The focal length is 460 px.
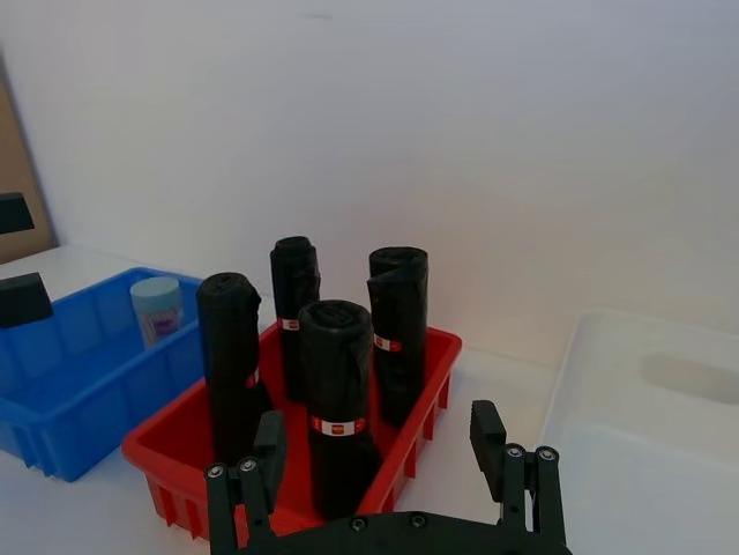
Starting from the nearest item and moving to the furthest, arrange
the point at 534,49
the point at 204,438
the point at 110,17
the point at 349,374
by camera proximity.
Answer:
the point at 349,374 → the point at 204,438 → the point at 534,49 → the point at 110,17

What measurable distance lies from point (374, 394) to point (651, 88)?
13.92 inches

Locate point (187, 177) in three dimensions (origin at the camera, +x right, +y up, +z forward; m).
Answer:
(-0.253, 0.141, 0.636)

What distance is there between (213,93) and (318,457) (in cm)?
46.7

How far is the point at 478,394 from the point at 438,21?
14.25 inches

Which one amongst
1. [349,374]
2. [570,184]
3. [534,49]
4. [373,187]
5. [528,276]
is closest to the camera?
[349,374]

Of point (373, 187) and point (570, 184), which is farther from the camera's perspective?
point (373, 187)

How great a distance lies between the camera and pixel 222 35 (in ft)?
1.736

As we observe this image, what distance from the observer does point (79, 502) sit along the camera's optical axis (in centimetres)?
34.1

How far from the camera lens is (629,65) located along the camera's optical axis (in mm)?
368

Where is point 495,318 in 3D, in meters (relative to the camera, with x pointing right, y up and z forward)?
(0.143, -0.045, 0.509)

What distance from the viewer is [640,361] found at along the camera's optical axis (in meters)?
0.374

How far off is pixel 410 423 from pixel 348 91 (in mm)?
348

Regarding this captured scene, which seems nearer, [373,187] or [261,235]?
[373,187]

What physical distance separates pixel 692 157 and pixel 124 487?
529mm

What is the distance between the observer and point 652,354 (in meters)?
0.369

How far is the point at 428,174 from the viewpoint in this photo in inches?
18.89

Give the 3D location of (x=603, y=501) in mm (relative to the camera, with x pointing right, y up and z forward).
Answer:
(177, -167, 338)

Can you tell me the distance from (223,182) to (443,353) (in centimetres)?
38.1

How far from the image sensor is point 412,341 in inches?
14.75

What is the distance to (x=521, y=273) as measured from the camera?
47.6cm

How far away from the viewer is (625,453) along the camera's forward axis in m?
0.378
